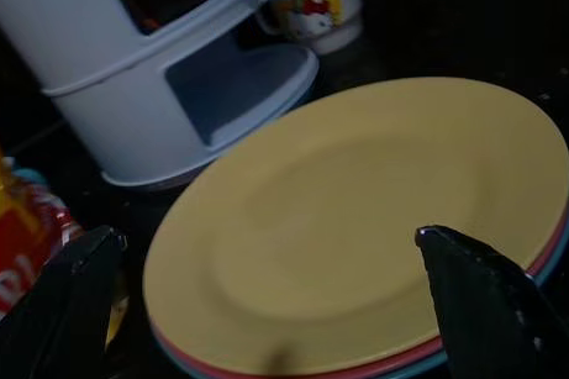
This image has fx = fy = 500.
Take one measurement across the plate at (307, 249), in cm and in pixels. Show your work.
Physical size ≈ 20.8 cm
Edges: (150, 319), (561, 137)
Size in pixels = √((561 - 150)² + (319 - 137)²) = 449 px
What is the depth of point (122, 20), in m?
0.36
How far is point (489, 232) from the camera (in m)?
0.21
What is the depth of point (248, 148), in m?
0.36
